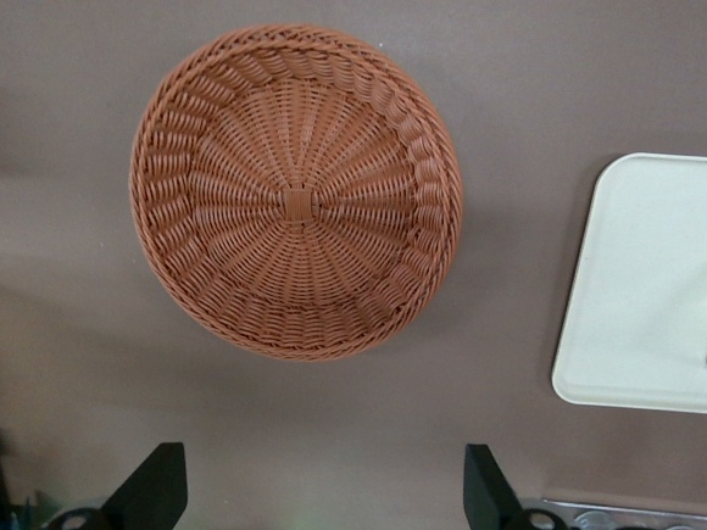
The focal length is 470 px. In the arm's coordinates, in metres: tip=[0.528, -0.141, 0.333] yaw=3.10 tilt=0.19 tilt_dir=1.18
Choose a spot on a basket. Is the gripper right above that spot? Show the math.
Basket: at (295, 195)
Where the gripper would land: (370, 243)
Offset right in the image ~ -0.071 m
Offset up in the image ~ 0.046 m
Image right, in the arm's axes = (cos(yaw), sin(yaw)) = (cos(3.10), sin(3.10)) = (-0.999, 0.042)
Image up, in the arm's axes = (-sin(yaw), cos(yaw)) = (-0.042, -0.999)
Move = offset right * image right + offset up * image up = -0.071 * (-0.999, 0.042) + 0.046 * (-0.042, -0.999) = (0.069, -0.049) m
Target = tip + move = (0.528, -0.141) + (0.069, -0.049) = (0.597, -0.190) m
Distance to move = sqrt(0.069**2 + (-0.049)**2) = 0.085 m
Lined up (within 0.02 m)? 0.085 >= 0.02, so no
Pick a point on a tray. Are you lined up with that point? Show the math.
Tray: at (653, 280)
Where the gripper would land: (370, 243)
Offset right in the image ~ 0.285 m
Offset up in the image ~ -0.040 m
Image right, in the arm's axes = (cos(yaw), sin(yaw)) = (cos(3.10), sin(3.10)) = (-0.999, 0.042)
Image up, in the arm's axes = (-sin(yaw), cos(yaw)) = (-0.042, -0.999)
Move = offset right * image right + offset up * image up = 0.285 * (-0.999, 0.042) + (-0.040) * (-0.042, -0.999) = (-0.283, 0.052) m
Target = tip + move = (0.528, -0.141) + (-0.283, 0.052) = (0.245, -0.089) m
Distance to move = sqrt((-0.283)**2 + 0.052**2) = 0.288 m
Lined up (within 0.02 m)? 0.288 >= 0.02, so no
